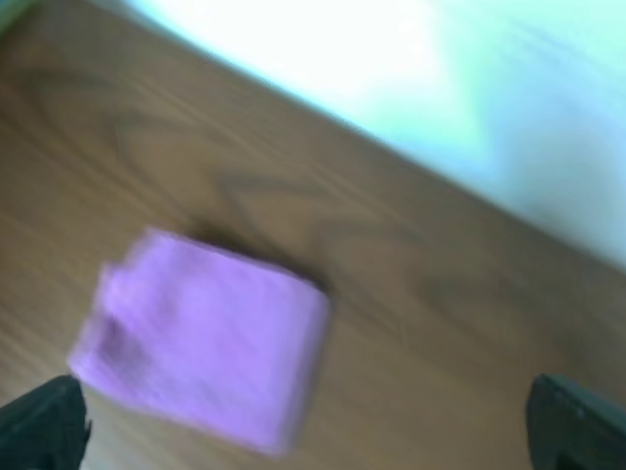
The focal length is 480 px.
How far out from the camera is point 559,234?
1.504 feet

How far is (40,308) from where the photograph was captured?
363 millimetres

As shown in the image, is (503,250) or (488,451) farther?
(503,250)

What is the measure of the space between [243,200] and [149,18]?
0.204 meters

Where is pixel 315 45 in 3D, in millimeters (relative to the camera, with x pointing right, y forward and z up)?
(2, 399, 157)

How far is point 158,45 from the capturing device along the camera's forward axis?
0.448 meters

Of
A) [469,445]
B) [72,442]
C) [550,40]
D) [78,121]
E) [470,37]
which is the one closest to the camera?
[72,442]

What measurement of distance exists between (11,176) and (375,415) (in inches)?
13.95

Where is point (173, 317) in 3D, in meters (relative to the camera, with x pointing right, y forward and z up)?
(-0.100, 0.342, -0.059)

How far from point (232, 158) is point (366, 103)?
0.128 metres

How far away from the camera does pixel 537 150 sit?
0.393 m

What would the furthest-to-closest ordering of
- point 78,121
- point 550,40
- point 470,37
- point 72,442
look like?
point 78,121 → point 470,37 → point 550,40 → point 72,442

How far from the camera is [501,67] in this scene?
1.125 ft

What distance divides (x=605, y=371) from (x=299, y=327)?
0.276 metres

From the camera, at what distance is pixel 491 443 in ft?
1.268

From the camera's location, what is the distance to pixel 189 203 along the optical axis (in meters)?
0.407

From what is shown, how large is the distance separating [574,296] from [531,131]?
0.527 feet

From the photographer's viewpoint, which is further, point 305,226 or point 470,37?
point 305,226

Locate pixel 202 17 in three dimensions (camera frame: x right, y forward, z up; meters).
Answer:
(-0.098, 0.424, 0.194)

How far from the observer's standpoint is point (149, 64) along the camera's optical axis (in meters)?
0.441

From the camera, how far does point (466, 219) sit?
44.3cm

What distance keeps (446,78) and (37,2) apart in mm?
382

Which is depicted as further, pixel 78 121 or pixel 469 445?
pixel 78 121
